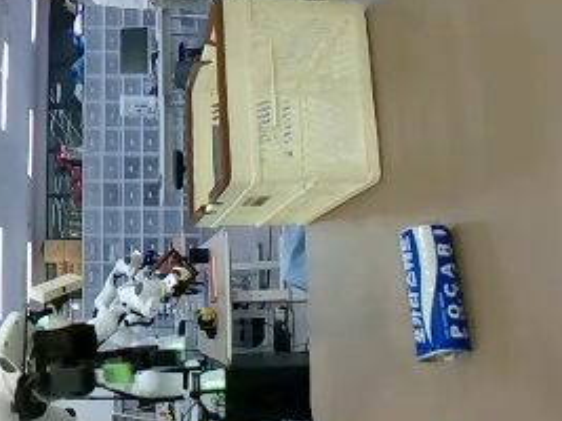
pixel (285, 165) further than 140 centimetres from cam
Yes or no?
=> No.
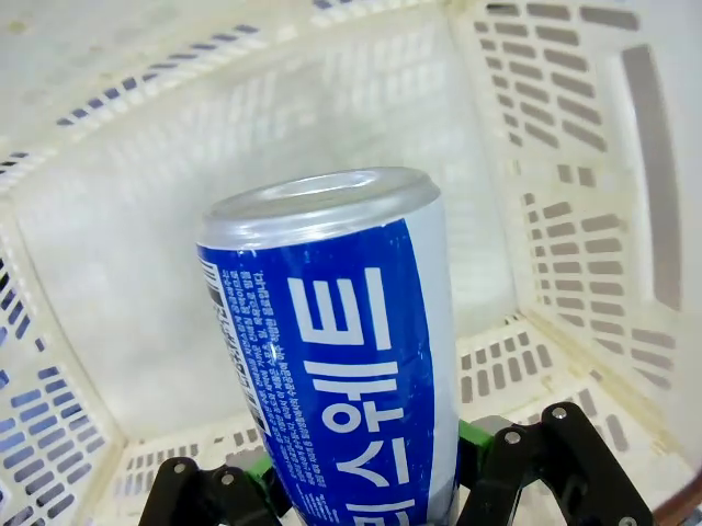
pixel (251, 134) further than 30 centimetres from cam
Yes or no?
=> No.
